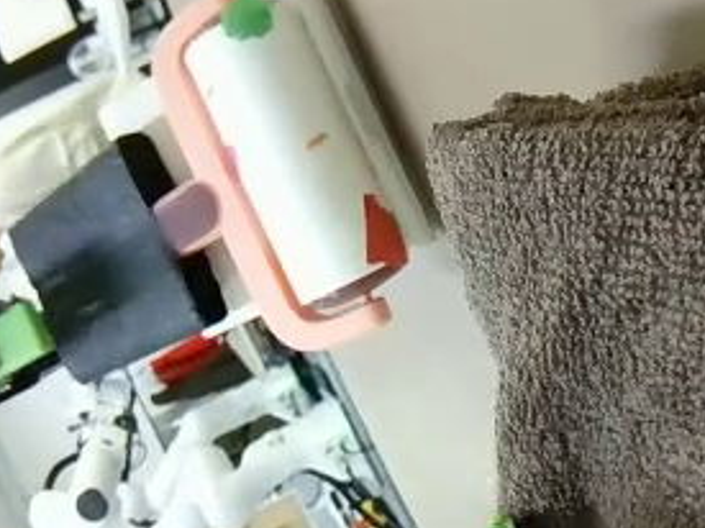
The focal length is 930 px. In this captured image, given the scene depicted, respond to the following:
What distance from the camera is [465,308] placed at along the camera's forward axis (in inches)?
14.13

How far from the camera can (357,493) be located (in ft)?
7.299

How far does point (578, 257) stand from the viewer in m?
0.122

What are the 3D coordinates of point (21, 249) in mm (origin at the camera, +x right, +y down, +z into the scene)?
(-135, -6, 367)

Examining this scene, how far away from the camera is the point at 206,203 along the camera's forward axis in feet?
1.107

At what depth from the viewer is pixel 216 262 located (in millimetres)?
359

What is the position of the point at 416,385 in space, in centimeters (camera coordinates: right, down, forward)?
(3.5, 6.7, 51.3)

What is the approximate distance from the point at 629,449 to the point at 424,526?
662 mm

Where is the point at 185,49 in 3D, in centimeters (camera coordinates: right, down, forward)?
(-6.0, -7.5, 32.0)

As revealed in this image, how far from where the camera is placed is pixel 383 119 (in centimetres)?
34.4

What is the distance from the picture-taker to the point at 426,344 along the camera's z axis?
17.37 inches

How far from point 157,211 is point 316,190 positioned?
0.221 feet

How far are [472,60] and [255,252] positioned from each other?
0.119m

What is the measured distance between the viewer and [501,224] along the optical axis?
5.23 inches

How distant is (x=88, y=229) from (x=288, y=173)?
0.300ft

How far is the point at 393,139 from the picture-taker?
13.46 inches
